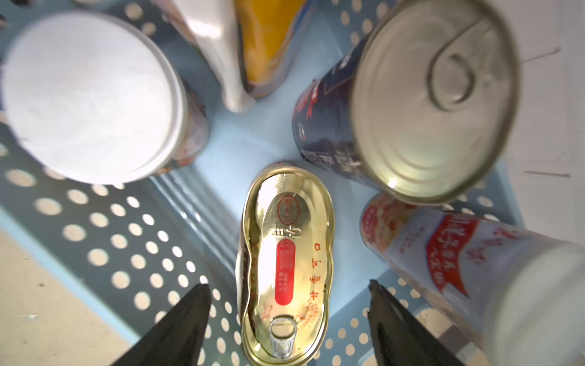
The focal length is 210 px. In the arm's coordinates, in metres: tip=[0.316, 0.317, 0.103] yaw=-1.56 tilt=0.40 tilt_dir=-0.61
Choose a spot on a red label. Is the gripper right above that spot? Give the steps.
Red label: at (285, 248)
Going straight down, the gripper lands at: (272, 247)
Error right in the picture ≈ 0.009 m
Error up in the picture ≈ -0.001 m
Picture right, in the arm's axes = (cos(yaw), sin(yaw)) = (cos(-1.56), sin(-1.56)) = (0.011, -1.000)
Picture up, in the arm's axes = (-sin(yaw), cos(yaw)) = (1.000, 0.011)
Move = error right × picture right + error up × picture up = 0.009 × (0.011, -1.000) + (-0.001) × (1.000, 0.011) = (-0.001, -0.009) m
New position = tip + move = (0.316, 0.317) + (-0.001, -0.009) = (0.315, 0.308) m
Distance to move = √((-0.001)² + (-0.009)²) = 0.009 m
Lined up (within 0.02 m)? 0.009 < 0.02, so yes
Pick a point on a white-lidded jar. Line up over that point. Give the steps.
White-lidded jar: at (104, 118)
Going straight down, the gripper lands at: (272, 247)
Error right in the picture ≈ -0.078 m
Error up in the picture ≈ 0.076 m
Picture right, in the arm's axes = (cos(yaw), sin(yaw)) = (cos(-1.56), sin(-1.56)) = (0.011, -1.000)
Picture up, in the arm's axes = (-sin(yaw), cos(yaw)) = (1.000, 0.011)
Move = error right × picture right + error up × picture up = -0.078 × (0.011, -1.000) + 0.076 × (1.000, 0.011) = (0.075, 0.079) m
New position = tip + move = (0.316, 0.317) + (0.075, 0.079) = (0.391, 0.396) m
Distance to move = √(0.075² + 0.079²) = 0.109 m
Lined up to begin with (within 0.02 m)? 0.109 ≥ 0.02, so no
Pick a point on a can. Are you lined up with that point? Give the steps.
Can: at (403, 120)
Going straight down, the gripper lands at: (272, 247)
Error right in the picture ≈ 0.041 m
Error up in the picture ≈ 0.075 m
Picture right, in the arm's axes = (cos(yaw), sin(yaw)) = (cos(-1.56), sin(-1.56)) = (0.011, -1.000)
Picture up, in the arm's axes = (-sin(yaw), cos(yaw)) = (1.000, 0.011)
Move = error right × picture right + error up × picture up = 0.041 × (0.011, -1.000) + 0.075 × (1.000, 0.011) = (0.075, -0.040) m
New position = tip + move = (0.316, 0.317) + (0.075, -0.040) = (0.391, 0.277) m
Distance to move = √(0.075² + (-0.040)²) = 0.085 m
Lined up (within 0.02 m)? 0.085 ≥ 0.02, so no
